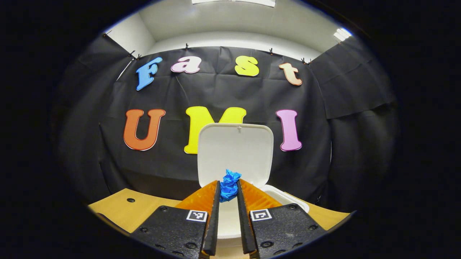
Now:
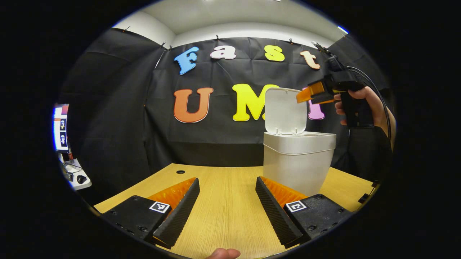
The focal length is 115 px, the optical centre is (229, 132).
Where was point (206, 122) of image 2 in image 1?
[155, 152]
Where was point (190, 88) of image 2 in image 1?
[142, 109]
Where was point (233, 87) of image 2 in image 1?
[187, 111]
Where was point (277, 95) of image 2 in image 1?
[219, 136]
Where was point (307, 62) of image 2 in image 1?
[286, 77]
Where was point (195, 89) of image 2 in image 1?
[147, 110]
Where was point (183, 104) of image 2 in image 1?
[133, 127]
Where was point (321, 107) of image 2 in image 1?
[298, 134]
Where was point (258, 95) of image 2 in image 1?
[216, 121]
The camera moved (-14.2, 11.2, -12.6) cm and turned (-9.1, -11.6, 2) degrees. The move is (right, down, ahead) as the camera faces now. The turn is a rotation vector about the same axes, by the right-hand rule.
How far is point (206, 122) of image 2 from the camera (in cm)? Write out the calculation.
Same point in image 1: (155, 152)
Lens distortion: too large to triangulate
Depth ≈ 72.1 cm
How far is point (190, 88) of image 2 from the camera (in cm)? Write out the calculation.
Same point in image 1: (142, 109)
Lens distortion: too large to triangulate
Depth ≈ 73.3 cm
